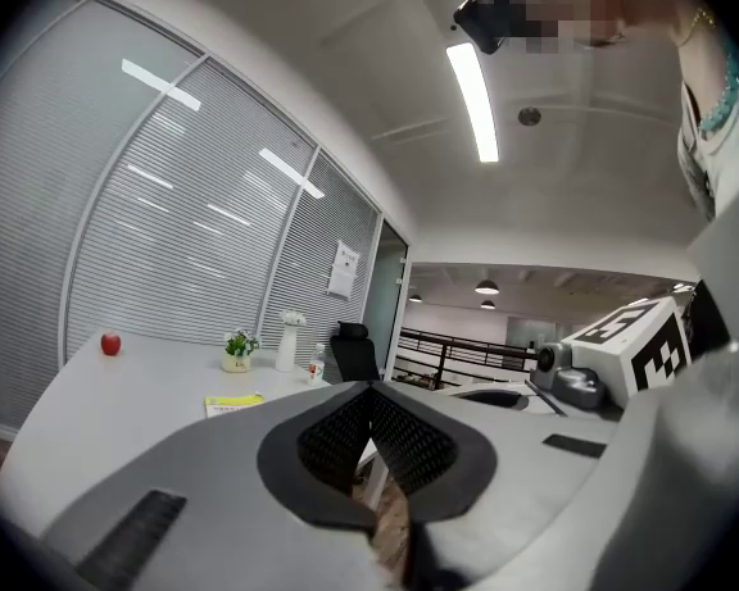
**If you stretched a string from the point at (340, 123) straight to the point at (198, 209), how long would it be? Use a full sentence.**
As the crow flies, the point at (340, 123) to the point at (198, 209) is 1.62m.

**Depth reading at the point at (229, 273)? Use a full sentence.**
Measured from the camera, the point at (229, 273) is 1.02m away.

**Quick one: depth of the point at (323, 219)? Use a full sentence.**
From where the picture was taken, the point at (323, 219) is about 1.60m away.

